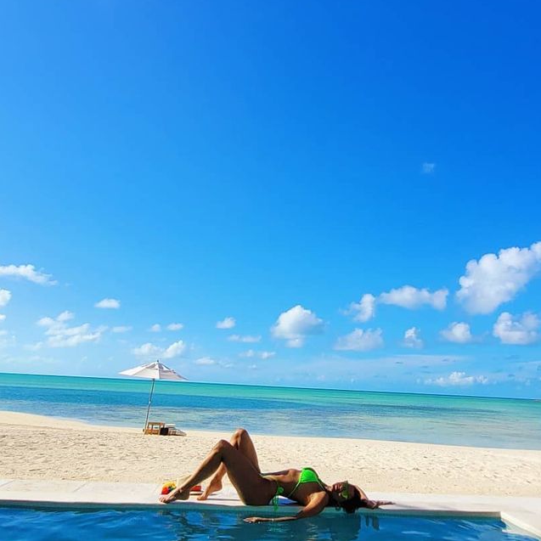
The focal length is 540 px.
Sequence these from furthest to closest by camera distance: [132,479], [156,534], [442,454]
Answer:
[442,454] → [132,479] → [156,534]

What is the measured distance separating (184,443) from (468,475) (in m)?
8.68

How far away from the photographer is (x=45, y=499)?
6920 mm

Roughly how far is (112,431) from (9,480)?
42.7 feet

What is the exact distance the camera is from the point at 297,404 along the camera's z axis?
64.6m

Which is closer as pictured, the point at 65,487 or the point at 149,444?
the point at 65,487

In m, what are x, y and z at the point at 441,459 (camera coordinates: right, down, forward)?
(5.03, 5.56, 15.89)

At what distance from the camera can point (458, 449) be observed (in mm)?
19664

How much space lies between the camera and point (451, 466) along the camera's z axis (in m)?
14.2

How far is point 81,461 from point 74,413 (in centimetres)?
2315

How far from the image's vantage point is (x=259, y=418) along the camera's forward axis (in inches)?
1417

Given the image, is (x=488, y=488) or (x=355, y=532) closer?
(x=355, y=532)

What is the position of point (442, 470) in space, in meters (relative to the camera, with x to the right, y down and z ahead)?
(4.30, 4.96, 13.46)

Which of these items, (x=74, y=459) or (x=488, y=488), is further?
(x=74, y=459)

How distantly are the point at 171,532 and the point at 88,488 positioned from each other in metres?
1.90

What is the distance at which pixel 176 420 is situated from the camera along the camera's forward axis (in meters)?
29.8

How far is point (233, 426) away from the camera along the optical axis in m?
27.9

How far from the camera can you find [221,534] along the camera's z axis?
6.46 meters

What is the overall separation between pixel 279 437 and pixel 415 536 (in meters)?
15.4

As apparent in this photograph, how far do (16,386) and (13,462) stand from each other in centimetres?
7834

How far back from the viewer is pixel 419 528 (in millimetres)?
6934

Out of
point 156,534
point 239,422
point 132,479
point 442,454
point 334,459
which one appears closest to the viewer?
point 156,534

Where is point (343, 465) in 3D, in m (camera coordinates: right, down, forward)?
(1.83, 4.82, 13.50)
